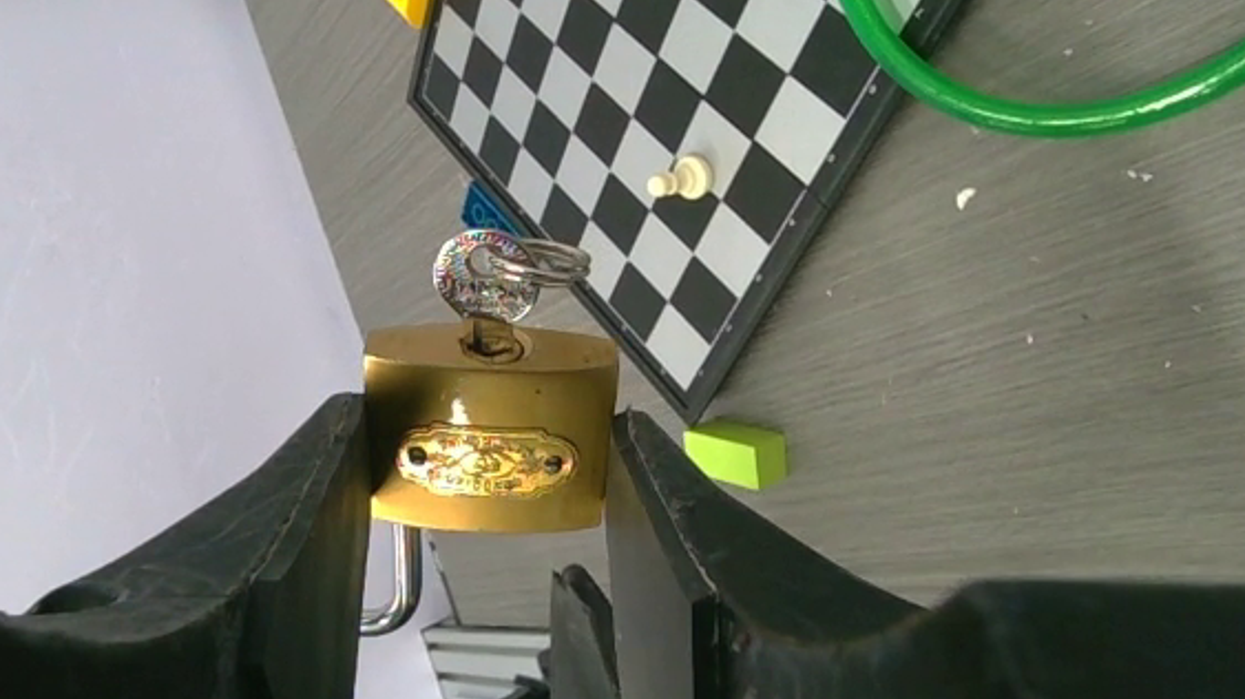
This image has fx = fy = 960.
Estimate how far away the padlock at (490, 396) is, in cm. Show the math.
Physical size ≈ 4.4 cm
Edges: (490, 233), (490, 531)
Size in the image = 531 - 233 = 298 px
Depth = focal length × physical size / size in the image = 960 × 4.4 / 298 = 14.2 cm
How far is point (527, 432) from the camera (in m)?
0.14
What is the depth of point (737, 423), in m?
0.52
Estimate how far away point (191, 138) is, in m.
0.93
